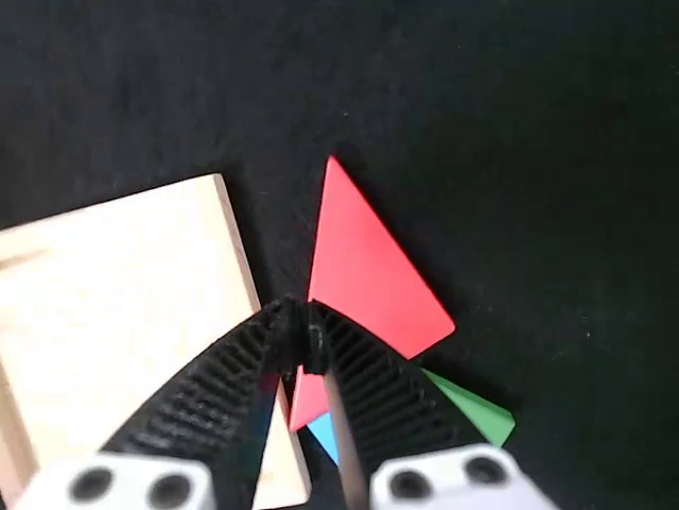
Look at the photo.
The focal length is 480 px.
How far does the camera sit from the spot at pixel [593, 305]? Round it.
0.16 metres
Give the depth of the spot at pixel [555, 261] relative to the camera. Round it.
0.16 metres
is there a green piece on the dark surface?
yes, there's a green piece near the bottom, partly hidden by the gripper.
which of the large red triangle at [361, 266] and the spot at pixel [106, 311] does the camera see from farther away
the spot at pixel [106, 311]
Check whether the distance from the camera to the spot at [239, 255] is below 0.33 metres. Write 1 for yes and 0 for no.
1
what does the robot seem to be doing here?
it looks like the gripper is reaching for flat colored pieces, maybe to put them on or in the wooden thing beside them.
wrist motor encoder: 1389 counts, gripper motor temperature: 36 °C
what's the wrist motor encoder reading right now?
the wrist motor encoder reads 1389 counts.
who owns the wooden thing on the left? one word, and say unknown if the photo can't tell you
unknown
